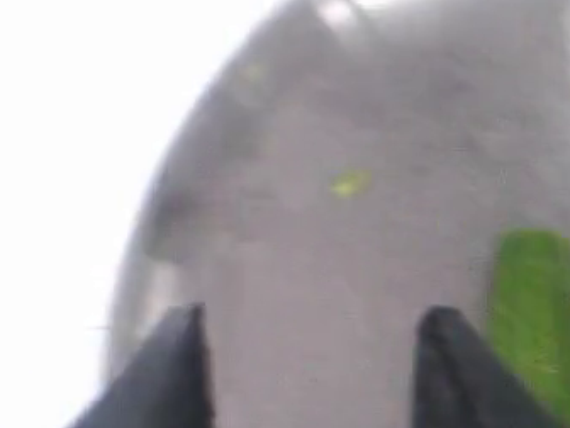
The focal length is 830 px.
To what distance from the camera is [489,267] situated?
224 mm

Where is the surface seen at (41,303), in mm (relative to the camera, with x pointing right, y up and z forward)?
(-70, -25, 246)

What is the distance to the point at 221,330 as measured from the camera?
226mm

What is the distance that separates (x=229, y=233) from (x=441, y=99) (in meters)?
0.072

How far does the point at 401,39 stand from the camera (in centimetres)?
24.6

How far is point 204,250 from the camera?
0.231m

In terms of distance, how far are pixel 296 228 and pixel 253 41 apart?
0.204 ft

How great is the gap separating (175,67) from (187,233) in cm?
5.7

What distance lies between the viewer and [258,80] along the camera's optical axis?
0.249 metres

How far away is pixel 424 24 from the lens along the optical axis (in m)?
0.246

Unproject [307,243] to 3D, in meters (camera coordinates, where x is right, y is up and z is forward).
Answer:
(0.006, -0.008, 0.231)

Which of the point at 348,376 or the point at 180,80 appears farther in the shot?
the point at 180,80

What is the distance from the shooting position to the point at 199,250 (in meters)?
0.231

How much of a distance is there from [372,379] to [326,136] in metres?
0.069

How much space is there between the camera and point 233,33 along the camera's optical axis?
257 millimetres

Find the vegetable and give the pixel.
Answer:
(550, 326)
